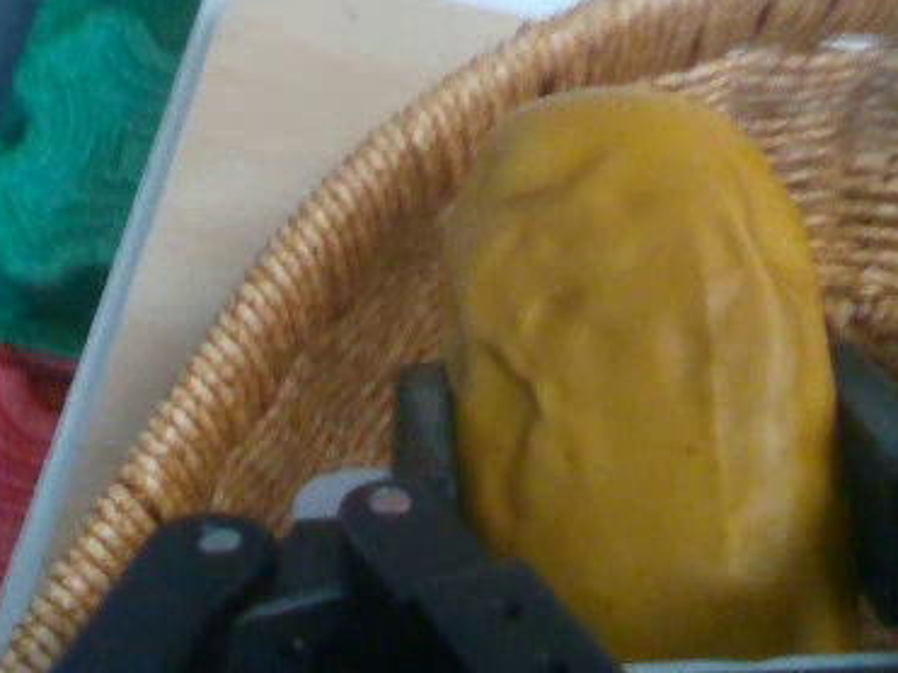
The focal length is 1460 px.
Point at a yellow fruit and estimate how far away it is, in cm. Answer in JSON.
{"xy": [637, 347], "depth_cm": 15.9}
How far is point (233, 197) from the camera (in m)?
0.321
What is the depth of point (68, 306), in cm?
56.2
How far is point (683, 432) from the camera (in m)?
0.154
